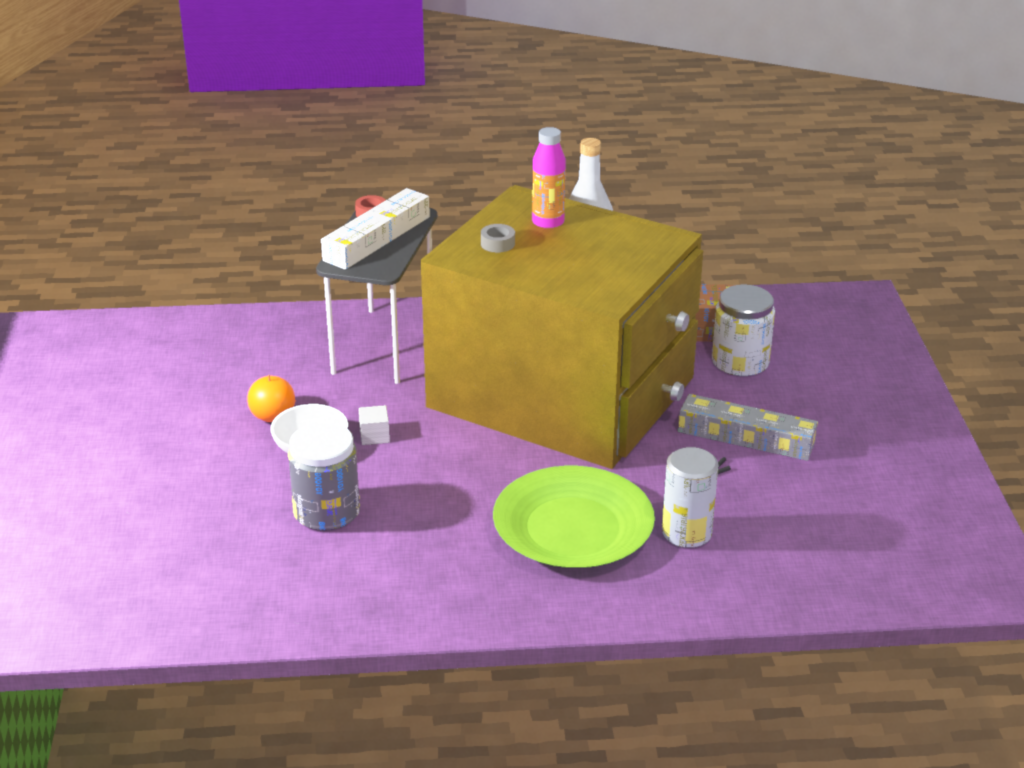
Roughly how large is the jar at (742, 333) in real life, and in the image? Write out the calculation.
Physical size: about 13.8 cm
Edge pixels: (738, 375), (748, 285)
Apparent size = sqrt((748 - 738)^2 + (375 - 285)^2) = 91 px
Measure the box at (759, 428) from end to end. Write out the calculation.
Physical size: about 19.5 cm
Edge pixels: (680, 411), (814, 441)
Apparent size = sqrt((814 - 680)^2 + (441 - 411)^2) = 137 px
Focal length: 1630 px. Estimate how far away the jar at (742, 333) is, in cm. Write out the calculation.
Depth = focal length * physical size / apparent size = 1630 * 13.8 / 91 = 247.2 cm
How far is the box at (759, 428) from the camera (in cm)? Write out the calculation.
Depth = focal length * physical size / apparent size = 1630 * 19.5 / 137 = 232.0 cm
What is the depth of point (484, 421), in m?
2.365
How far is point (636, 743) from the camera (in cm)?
298.7
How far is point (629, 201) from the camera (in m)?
4.733
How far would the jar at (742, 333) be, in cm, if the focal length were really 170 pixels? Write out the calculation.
Depth = focal length * physical size / apparent size = 170 * 13.8 / 91 = 25.8 cm
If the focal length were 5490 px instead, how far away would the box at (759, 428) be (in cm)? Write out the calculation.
Depth = focal length * physical size / apparent size = 5490 * 19.5 / 137 = 781.4 cm
